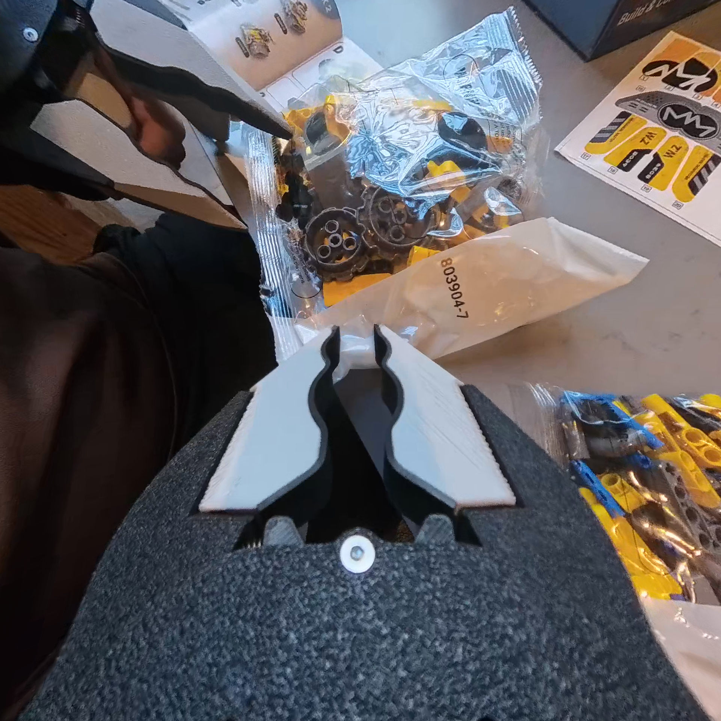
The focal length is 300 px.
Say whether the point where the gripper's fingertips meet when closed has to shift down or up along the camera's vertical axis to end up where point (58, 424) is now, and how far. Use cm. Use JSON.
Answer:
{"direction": "down", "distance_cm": 5.1}

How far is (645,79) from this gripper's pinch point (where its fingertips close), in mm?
252

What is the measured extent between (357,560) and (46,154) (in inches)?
8.68

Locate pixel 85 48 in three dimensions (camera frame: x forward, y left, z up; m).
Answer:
(0.153, 0.139, 0.158)

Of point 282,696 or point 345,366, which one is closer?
point 282,696

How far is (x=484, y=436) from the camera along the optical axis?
0.080 metres

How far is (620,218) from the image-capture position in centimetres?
17.2

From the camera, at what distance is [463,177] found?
14.4cm

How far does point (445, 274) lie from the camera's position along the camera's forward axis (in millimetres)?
134

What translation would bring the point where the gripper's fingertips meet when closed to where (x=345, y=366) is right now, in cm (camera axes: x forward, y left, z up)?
(-1.3, 0.6, -1.7)

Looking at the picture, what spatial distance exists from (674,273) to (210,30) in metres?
0.326

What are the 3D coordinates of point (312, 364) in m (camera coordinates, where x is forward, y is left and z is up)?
(0.107, 0.017, -0.001)

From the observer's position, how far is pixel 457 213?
144 millimetres

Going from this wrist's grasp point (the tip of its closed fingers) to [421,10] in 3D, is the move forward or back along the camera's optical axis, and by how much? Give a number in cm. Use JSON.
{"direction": "forward", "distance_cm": 7.8}

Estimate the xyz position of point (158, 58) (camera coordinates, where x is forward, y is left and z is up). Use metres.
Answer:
(0.152, 0.101, 0.151)

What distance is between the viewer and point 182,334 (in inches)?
11.17

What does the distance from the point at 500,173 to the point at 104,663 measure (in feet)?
0.655

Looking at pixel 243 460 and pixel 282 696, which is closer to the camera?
pixel 282 696

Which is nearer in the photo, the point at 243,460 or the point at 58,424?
the point at 243,460

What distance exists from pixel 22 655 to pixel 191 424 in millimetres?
149

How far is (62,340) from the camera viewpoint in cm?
19.6

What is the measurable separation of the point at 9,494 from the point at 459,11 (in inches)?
16.57

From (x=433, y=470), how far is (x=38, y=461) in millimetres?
219

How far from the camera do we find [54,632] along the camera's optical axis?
0.188m

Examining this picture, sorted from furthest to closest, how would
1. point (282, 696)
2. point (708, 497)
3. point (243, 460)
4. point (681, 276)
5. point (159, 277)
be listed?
point (159, 277) > point (681, 276) > point (708, 497) > point (243, 460) > point (282, 696)

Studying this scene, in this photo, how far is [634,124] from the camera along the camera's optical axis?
0.613 feet

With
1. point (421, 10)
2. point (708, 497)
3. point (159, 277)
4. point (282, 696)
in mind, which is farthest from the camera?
point (159, 277)
